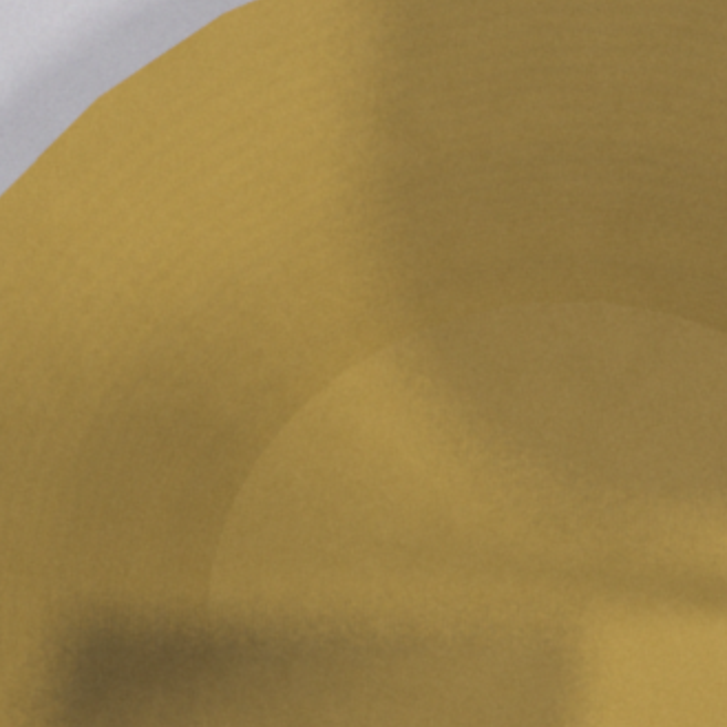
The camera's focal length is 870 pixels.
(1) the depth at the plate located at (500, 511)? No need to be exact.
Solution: roughly 9 cm
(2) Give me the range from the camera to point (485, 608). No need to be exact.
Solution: roughly 10 cm
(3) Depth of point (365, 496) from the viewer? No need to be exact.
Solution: roughly 9 cm
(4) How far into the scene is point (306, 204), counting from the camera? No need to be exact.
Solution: roughly 8 cm
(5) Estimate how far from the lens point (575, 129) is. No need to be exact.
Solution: roughly 8 cm
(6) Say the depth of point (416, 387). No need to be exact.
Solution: roughly 9 cm
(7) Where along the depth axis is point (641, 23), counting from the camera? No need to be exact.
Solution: roughly 7 cm
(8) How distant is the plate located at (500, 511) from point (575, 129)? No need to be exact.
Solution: roughly 4 cm
